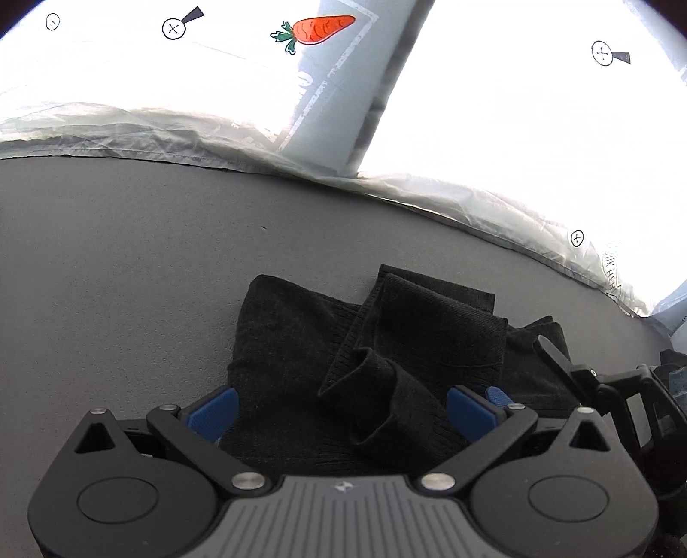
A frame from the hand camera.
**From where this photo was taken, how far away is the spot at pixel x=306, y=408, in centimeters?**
18.2 cm

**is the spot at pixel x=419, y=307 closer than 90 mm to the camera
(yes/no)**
No

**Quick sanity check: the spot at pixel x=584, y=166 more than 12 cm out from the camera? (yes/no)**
Yes

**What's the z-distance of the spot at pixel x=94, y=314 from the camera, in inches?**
7.4 in

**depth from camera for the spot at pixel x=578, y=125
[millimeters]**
224 mm

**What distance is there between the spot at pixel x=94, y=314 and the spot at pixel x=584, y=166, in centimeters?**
50.3 cm

